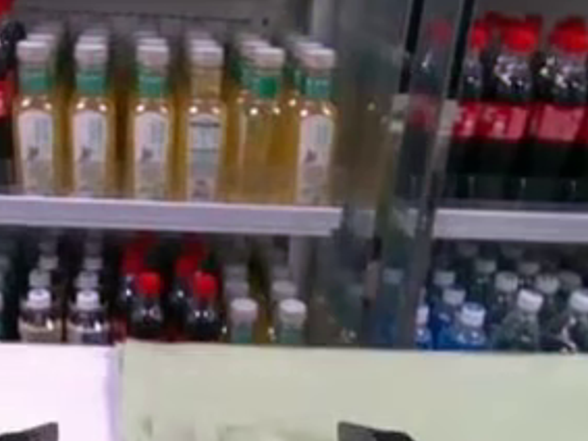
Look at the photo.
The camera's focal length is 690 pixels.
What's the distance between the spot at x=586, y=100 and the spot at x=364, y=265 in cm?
38.7 centimetres
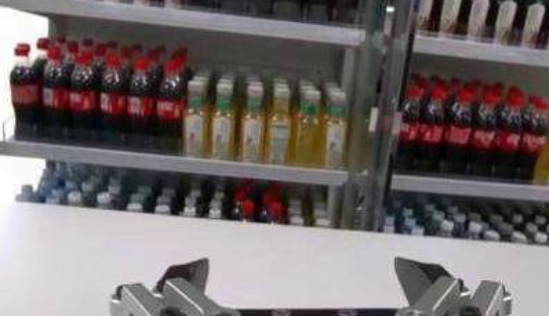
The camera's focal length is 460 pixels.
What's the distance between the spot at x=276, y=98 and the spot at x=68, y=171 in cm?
69.7 centimetres
